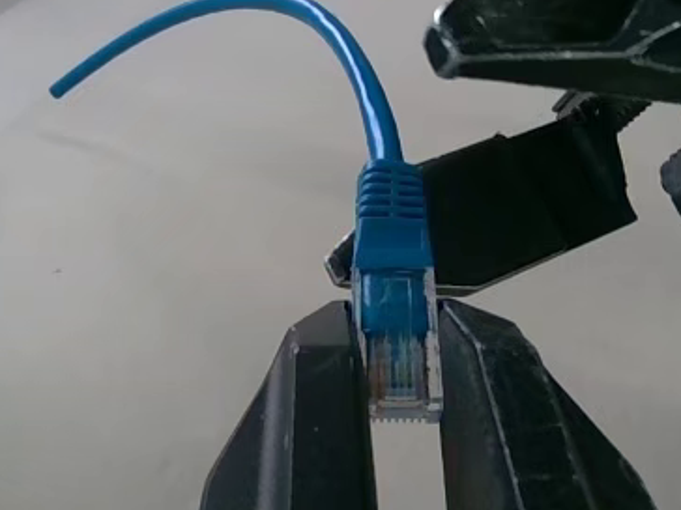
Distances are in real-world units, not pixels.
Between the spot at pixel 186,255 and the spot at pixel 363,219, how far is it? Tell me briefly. Best guess: 151 millimetres.
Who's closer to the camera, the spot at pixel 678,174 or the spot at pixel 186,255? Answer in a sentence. Pretty sure it's the spot at pixel 678,174.
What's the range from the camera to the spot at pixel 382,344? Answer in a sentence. The depth is 92 millimetres.
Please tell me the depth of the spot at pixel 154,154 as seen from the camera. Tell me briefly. Approximately 291 millimetres.
